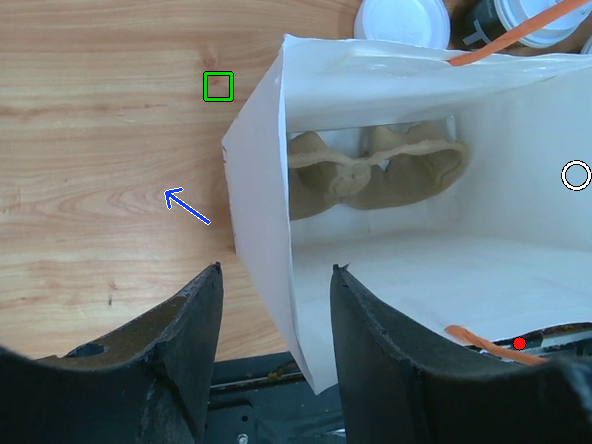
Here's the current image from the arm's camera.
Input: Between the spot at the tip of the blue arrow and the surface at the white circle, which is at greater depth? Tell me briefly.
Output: The spot at the tip of the blue arrow, I'd say.
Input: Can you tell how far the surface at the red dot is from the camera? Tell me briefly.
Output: About 48.8 centimeters.
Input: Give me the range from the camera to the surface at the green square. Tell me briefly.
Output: Depth: 37.4 centimeters.
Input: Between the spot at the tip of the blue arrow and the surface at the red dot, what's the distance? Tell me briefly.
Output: Approximately 44.3 centimeters.
